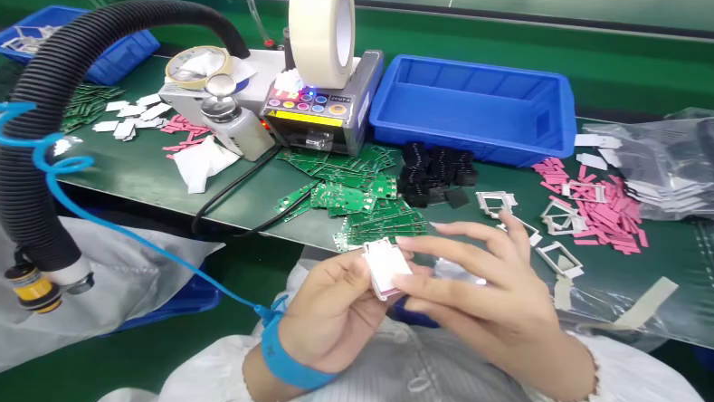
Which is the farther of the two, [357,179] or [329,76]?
[357,179]

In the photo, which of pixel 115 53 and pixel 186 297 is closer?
pixel 115 53

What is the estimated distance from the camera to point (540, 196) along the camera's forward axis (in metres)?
0.399

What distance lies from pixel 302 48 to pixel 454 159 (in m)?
0.269

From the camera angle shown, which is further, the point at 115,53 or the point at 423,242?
the point at 115,53

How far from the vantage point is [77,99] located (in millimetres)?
413

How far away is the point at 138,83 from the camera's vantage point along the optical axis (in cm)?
46.2

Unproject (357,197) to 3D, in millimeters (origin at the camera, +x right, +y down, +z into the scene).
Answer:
(1, -7, 366)

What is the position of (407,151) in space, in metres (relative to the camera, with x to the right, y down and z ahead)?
(0.071, -0.091, 0.392)

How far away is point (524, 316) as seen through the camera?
180 mm

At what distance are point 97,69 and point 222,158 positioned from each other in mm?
333

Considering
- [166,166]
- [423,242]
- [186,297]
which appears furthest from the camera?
[186,297]

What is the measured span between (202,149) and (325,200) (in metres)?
0.213

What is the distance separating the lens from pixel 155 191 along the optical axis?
39.1 cm

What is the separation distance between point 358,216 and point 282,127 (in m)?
0.172

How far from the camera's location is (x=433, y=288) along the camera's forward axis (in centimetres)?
19.3

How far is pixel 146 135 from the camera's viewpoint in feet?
1.375

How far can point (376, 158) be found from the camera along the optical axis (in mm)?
396

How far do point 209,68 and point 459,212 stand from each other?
0.402 meters

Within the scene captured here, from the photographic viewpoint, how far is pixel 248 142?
35.4cm

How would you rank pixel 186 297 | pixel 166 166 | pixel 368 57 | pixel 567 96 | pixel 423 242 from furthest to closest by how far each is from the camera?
pixel 186 297
pixel 166 166
pixel 567 96
pixel 368 57
pixel 423 242

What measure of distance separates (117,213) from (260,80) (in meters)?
0.510

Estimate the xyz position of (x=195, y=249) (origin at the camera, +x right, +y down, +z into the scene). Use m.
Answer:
(-0.384, 0.151, 0.701)
